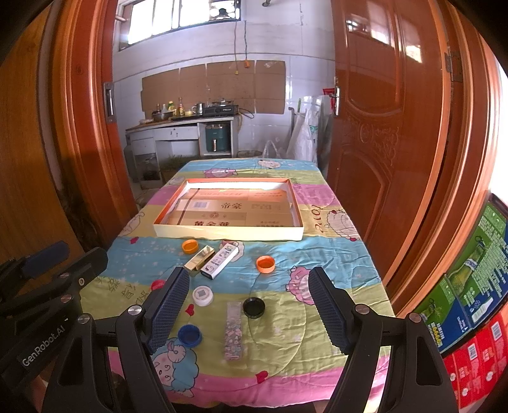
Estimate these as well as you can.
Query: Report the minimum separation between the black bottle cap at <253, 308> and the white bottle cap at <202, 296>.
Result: Approximately 1.8 inches
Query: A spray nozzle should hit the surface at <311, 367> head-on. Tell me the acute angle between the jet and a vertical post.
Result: Approximately 0°
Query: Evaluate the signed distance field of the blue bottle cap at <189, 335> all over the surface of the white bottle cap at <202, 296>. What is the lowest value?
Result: Approximately 1.5 inches
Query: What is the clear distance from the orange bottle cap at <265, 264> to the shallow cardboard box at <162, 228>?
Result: Approximately 1.8 inches
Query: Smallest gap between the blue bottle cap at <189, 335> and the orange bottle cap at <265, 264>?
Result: Approximately 5.3 inches
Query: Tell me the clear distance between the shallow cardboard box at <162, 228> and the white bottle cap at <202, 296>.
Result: Approximately 4.6 inches
